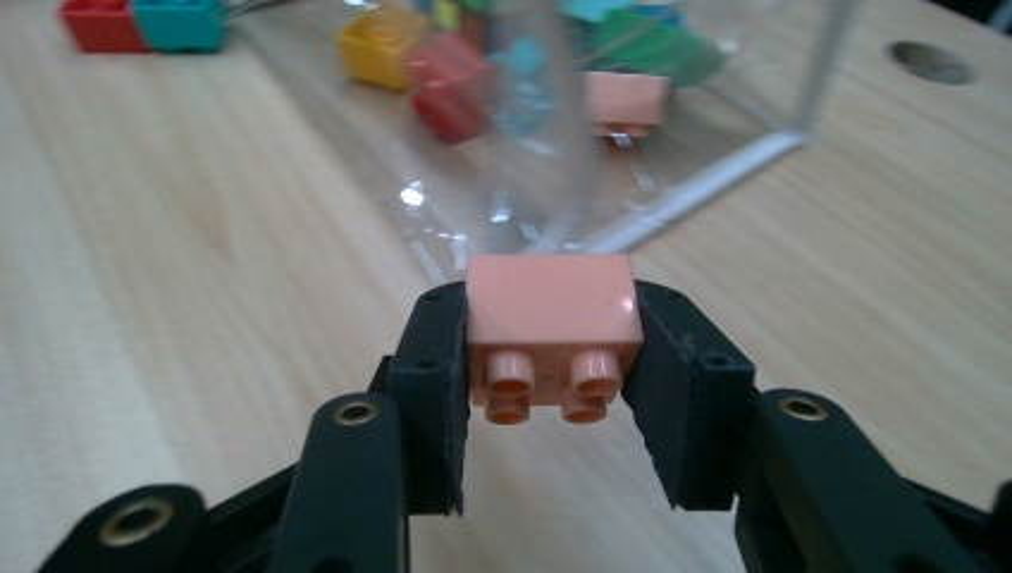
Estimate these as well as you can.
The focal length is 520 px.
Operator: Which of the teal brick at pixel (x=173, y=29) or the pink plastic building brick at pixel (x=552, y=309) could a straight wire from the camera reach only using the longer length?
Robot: The teal brick
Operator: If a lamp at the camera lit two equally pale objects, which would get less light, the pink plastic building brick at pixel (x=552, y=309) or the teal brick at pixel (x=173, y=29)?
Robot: The teal brick
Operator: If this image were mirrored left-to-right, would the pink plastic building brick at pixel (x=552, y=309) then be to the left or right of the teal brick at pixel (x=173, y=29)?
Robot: Left
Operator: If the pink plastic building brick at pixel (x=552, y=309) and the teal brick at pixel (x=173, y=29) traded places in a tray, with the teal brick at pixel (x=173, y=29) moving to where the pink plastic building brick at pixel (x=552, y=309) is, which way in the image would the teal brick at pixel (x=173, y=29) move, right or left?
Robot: Right
